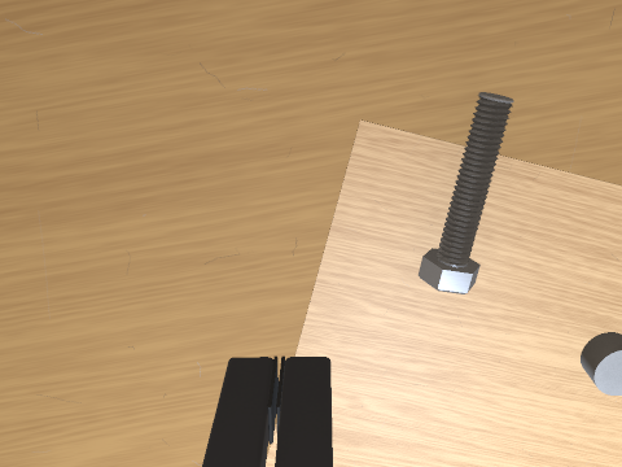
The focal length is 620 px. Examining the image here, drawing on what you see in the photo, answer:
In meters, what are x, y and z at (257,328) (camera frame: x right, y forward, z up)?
(-0.035, 0.402, -0.062)

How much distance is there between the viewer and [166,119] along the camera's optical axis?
0.350 meters

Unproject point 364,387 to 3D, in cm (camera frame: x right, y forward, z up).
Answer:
(3.7, 41.9, -10.5)

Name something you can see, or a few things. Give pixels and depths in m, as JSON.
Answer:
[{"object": "cylinder", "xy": [613, 363], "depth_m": 0.390}, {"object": "bolt", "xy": [468, 200], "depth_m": 0.346}]

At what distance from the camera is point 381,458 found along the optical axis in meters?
0.443

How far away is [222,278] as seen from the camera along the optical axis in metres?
0.388

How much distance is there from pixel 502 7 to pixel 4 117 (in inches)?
10.99

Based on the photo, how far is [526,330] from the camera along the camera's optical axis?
0.404 metres

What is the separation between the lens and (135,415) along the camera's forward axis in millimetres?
426

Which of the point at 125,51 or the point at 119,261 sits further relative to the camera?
the point at 119,261

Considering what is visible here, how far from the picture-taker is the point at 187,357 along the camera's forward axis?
0.409m

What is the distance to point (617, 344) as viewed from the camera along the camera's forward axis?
1.288 feet

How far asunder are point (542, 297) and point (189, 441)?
260 mm

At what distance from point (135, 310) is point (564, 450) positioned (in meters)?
0.319

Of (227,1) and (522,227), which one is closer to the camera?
(227,1)

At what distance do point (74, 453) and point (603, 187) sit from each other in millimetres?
393

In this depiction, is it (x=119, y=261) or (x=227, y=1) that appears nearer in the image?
(x=227, y=1)

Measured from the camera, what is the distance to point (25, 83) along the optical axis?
342 millimetres
